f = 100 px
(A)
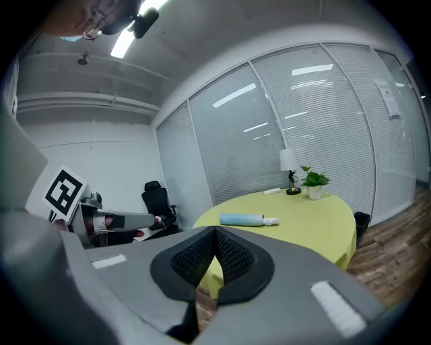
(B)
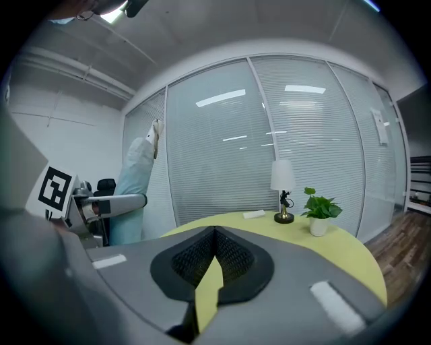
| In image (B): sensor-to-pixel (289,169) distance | 51.3 cm |
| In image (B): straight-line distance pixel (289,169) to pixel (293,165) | 29.8 cm |
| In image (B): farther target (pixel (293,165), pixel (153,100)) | pixel (153,100) |
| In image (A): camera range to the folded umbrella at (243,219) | 50.4 cm |
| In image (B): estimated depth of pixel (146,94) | 122.3 cm |
